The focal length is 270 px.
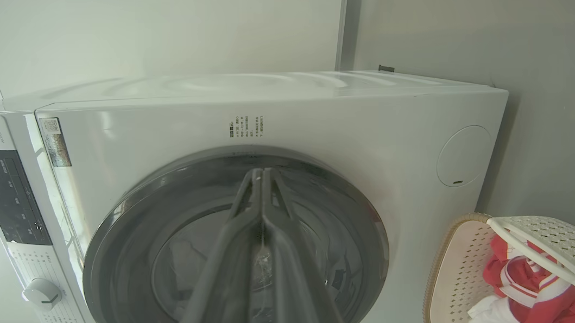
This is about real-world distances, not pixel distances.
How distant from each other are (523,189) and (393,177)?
22.2 cm

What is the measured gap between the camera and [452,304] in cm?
47.7

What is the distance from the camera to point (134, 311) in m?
0.423

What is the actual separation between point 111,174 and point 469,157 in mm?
571

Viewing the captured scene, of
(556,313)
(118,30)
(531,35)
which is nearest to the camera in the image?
(556,313)

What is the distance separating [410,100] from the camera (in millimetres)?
414

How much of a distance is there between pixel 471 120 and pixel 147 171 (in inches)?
20.07

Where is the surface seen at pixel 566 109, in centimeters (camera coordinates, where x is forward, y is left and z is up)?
(38.7, -40.2, 7.5)

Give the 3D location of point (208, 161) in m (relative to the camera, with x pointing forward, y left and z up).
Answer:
(0.362, 0.108, 0.000)

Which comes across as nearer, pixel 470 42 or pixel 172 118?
pixel 172 118

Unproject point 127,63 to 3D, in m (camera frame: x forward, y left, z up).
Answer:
(0.840, 0.514, 0.316)

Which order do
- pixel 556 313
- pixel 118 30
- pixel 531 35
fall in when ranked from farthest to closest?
pixel 118 30, pixel 531 35, pixel 556 313

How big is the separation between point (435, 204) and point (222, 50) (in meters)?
0.772

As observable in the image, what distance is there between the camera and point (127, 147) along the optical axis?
0.357 m

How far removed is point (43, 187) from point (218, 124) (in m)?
0.306

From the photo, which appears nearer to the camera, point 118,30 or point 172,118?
point 172,118

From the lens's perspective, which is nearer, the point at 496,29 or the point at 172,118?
the point at 172,118

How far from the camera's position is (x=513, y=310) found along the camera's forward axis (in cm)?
37.1

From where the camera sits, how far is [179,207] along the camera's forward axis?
38.8 centimetres

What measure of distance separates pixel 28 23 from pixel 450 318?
1.299 metres

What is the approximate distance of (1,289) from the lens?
963 mm

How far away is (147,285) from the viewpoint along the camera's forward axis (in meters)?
0.430

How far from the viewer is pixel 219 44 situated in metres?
0.881
